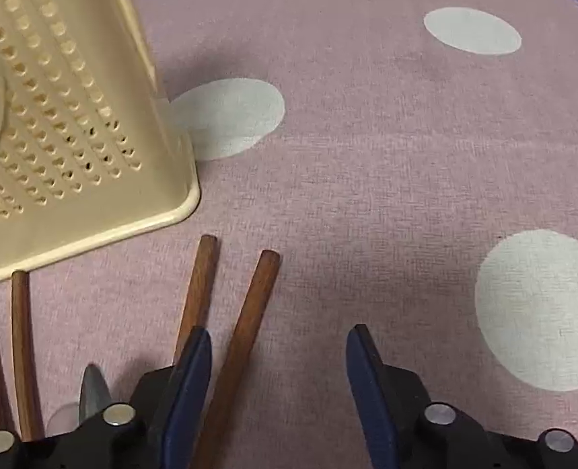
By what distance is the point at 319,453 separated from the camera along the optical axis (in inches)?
4.72

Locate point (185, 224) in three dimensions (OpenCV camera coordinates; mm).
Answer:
(-45, -4, 177)

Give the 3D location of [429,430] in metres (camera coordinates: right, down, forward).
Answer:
(0.028, 0.039, 0.072)

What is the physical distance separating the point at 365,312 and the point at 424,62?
162 mm

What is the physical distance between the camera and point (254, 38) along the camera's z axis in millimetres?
258

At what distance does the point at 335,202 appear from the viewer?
17.4 cm

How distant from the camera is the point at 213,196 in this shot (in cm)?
18.4

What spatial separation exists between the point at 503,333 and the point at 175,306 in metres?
0.124

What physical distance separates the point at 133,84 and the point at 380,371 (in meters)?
0.114

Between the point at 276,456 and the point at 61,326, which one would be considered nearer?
the point at 276,456

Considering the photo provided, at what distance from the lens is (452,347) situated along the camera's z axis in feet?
0.436

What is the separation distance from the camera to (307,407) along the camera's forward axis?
0.129m

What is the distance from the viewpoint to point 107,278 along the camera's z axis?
167 millimetres

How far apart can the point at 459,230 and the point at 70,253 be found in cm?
17.1

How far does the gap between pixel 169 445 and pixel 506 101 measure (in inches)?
8.74

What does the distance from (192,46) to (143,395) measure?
249mm

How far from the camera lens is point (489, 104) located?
0.647 feet

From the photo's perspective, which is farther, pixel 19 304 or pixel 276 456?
pixel 19 304

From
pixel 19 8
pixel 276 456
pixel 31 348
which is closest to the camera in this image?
pixel 19 8

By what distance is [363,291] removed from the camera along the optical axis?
150 mm

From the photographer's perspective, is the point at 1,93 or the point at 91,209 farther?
the point at 91,209

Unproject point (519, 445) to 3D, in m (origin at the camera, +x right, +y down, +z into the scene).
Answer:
(0.049, 0.044, 0.069)

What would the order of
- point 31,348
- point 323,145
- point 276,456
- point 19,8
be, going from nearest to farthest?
point 19,8 < point 276,456 < point 31,348 < point 323,145
